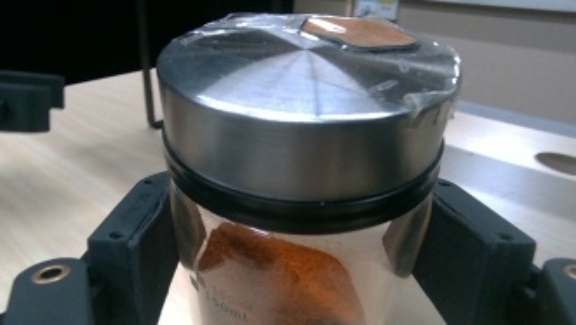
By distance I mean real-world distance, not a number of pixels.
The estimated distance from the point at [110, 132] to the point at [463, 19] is 53.2 inches.
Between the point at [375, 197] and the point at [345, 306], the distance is 0.9 inches.
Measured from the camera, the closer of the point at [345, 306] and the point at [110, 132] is the point at [345, 306].
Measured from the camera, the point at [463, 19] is 55.2 inches away.
